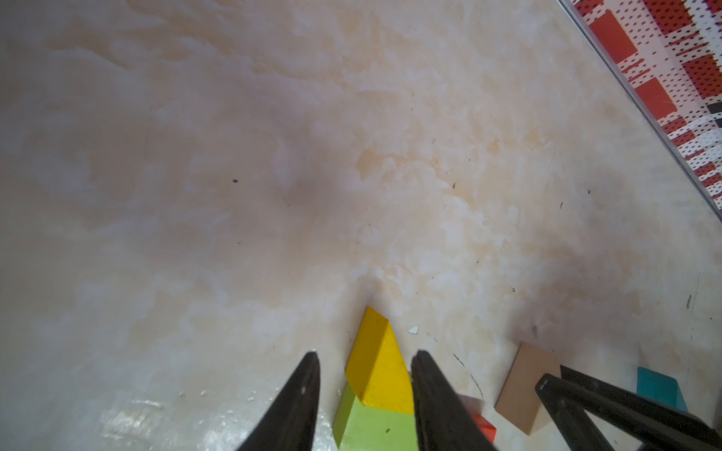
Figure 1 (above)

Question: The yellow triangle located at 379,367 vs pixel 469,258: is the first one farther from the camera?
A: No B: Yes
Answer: A

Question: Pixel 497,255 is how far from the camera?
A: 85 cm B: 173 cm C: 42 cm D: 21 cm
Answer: D

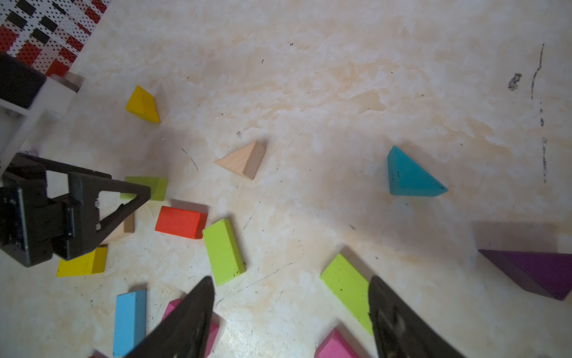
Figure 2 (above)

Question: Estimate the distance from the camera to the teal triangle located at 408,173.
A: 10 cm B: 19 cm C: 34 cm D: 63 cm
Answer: B

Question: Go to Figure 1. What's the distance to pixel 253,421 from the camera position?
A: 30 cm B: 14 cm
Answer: B

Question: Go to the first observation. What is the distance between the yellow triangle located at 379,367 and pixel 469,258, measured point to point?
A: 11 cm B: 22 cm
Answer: A

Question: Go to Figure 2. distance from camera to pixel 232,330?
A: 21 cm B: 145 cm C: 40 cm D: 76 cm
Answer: A

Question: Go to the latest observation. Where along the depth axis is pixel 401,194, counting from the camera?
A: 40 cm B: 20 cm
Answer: B

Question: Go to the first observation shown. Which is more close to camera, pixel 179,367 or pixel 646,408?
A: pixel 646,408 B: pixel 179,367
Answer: B

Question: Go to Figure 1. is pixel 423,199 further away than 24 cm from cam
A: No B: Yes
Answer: A

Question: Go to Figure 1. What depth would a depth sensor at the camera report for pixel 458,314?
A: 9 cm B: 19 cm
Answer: B

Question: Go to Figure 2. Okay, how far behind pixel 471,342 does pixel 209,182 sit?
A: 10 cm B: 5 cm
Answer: A

